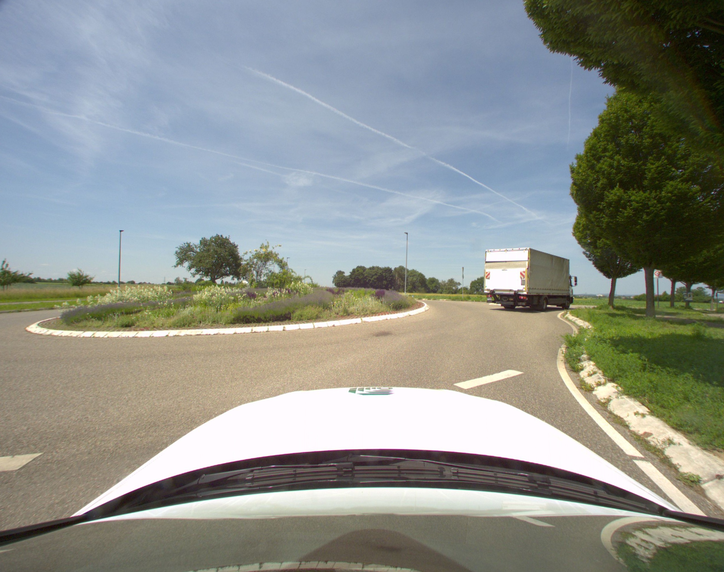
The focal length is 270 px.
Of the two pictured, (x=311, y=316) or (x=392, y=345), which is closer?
(x=392, y=345)

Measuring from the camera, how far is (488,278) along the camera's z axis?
53.8 ft

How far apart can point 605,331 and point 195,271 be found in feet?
227

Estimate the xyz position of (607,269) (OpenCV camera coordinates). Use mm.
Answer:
(14275, -884, 16076)

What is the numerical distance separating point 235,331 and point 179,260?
182ft

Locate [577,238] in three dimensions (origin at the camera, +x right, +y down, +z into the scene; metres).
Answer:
(13.80, -2.94, 17.80)

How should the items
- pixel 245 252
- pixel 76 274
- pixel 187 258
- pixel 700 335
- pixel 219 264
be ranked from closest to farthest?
1. pixel 700 335
2. pixel 245 252
3. pixel 76 274
4. pixel 187 258
5. pixel 219 264

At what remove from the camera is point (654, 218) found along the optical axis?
8795 mm

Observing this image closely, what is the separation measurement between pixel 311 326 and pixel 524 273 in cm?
1209

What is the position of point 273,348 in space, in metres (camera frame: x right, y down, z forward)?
(-2.29, 1.55, 6.61)

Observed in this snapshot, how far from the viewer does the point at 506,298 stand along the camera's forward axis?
15725 mm

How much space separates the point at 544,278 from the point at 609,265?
4281mm

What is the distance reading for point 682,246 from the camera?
29.6ft

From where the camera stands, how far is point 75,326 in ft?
33.4

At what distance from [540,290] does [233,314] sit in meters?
16.3

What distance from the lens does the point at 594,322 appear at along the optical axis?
9.74 m

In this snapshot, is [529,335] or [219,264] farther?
[219,264]

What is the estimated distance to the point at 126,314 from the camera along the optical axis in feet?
36.0

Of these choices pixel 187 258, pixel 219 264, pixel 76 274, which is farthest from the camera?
pixel 219 264

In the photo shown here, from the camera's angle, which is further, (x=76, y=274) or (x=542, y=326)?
(x=76, y=274)

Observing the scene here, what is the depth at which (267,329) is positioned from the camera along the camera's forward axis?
29.5 ft

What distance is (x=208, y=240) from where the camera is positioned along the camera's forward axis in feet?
182

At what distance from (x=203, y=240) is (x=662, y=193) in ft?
213
